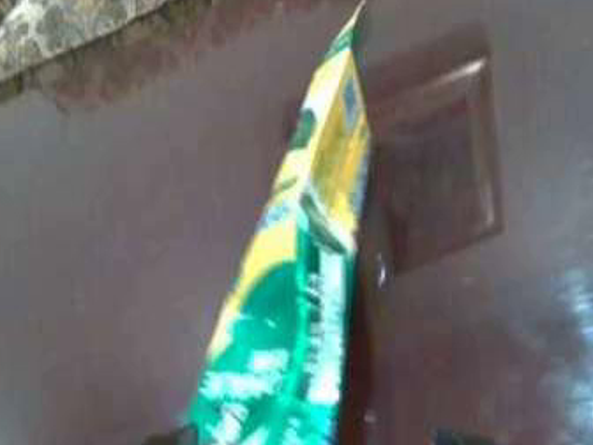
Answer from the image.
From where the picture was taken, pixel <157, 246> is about thirty-nine centimetres away.
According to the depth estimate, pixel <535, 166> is thirty-two centimetres from the camera.
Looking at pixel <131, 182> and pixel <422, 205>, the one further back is pixel <131, 182>.
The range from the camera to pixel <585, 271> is twenty-six centimetres.
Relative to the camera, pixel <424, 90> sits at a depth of forty centimetres.
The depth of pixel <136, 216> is forty-two centimetres.
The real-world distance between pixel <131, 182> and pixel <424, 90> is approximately twenty-three centimetres.
